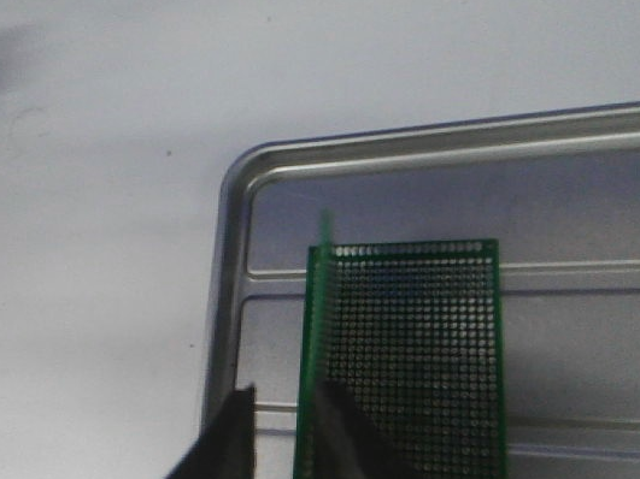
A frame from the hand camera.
How far forward along the approach axis does the tray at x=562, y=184 sit relative to the gripper's fingertips, in meters? A rough figure will do. 0.07 m
If the end effector should aim straight at the tray, what in-plane move is needed, in meters? A rough figure will do. 0.08 m right, 0.03 m up
